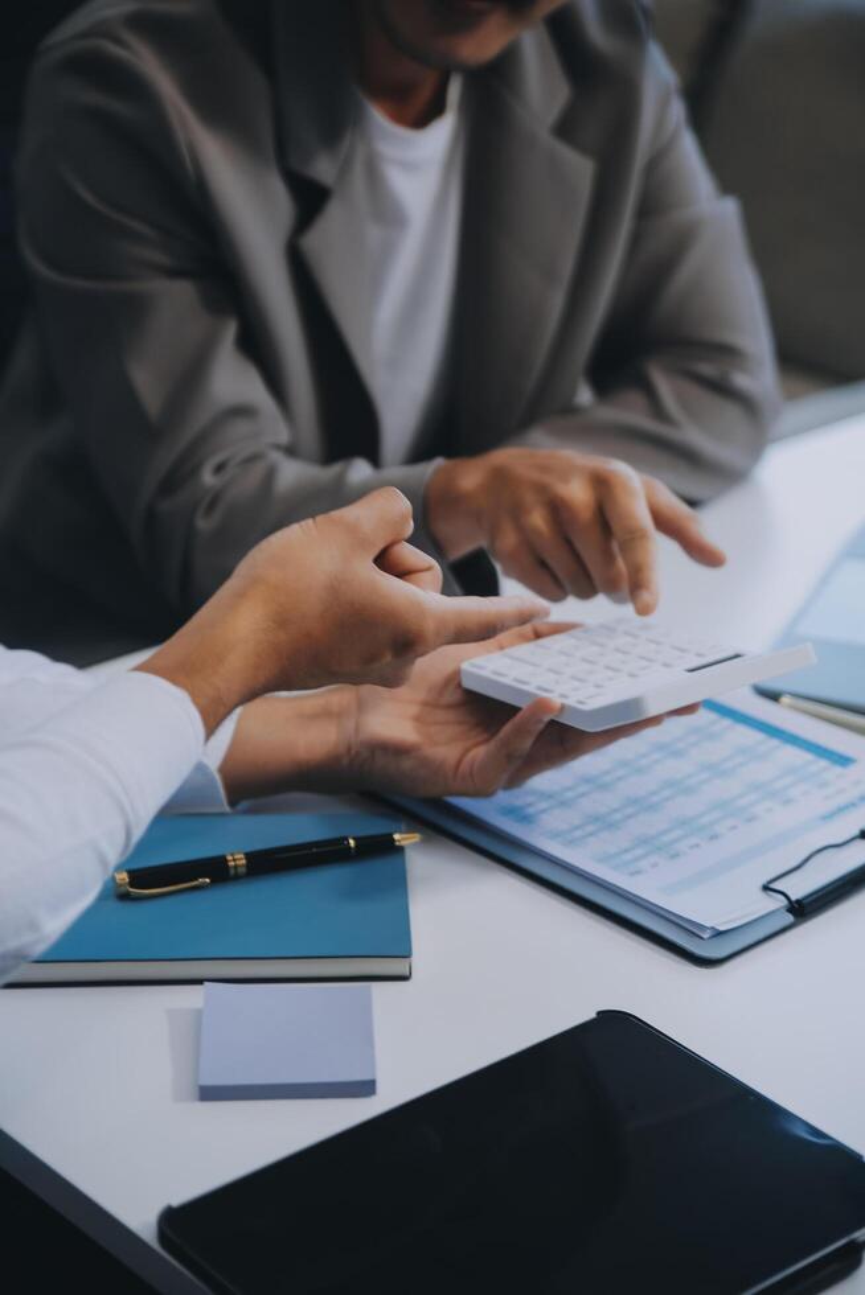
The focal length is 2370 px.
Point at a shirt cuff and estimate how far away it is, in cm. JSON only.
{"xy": [206, 777], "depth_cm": 107.9}
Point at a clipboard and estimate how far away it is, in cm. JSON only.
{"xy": [594, 888], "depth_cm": 102.5}
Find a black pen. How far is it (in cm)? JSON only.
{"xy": [251, 864], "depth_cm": 102.1}
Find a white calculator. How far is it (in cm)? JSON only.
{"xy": [622, 670], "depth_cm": 106.5}
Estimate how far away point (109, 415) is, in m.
1.408
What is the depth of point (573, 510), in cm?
122.6
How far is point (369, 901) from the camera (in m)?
1.004
